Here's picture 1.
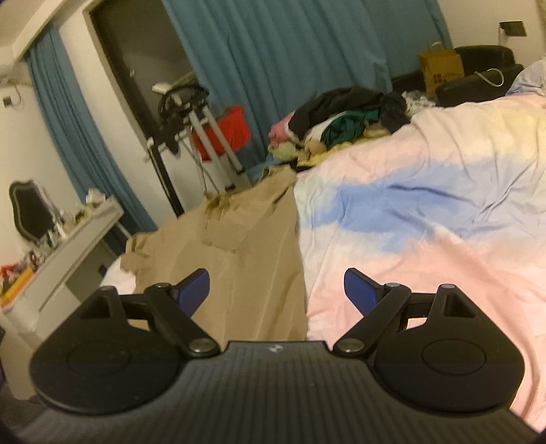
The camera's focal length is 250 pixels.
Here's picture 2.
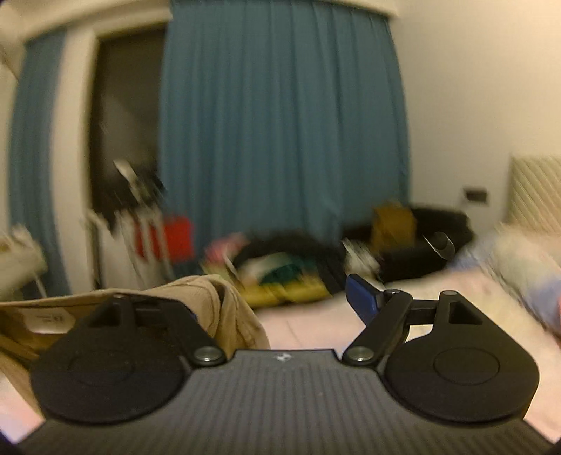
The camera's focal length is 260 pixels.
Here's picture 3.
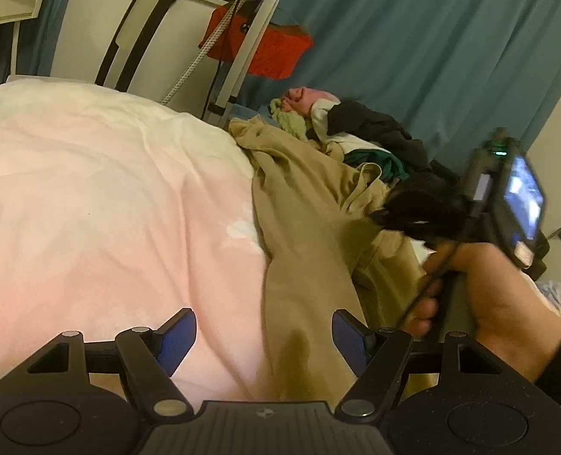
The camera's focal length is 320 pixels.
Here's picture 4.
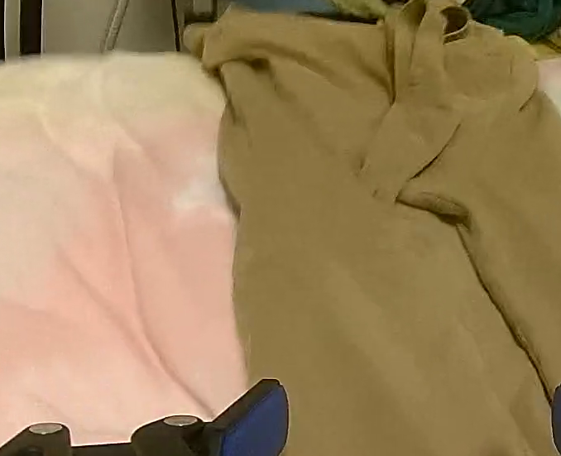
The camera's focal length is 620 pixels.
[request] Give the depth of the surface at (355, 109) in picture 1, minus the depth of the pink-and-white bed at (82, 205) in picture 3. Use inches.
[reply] 34.2 in
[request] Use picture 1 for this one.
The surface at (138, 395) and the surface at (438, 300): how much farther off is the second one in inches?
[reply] ~1.4 in
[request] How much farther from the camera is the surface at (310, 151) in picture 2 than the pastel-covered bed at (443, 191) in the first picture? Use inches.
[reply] 51.0 in
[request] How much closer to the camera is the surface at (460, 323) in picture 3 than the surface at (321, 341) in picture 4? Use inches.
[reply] 1.9 in
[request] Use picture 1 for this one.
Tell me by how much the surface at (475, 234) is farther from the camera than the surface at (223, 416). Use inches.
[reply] ~8.3 in
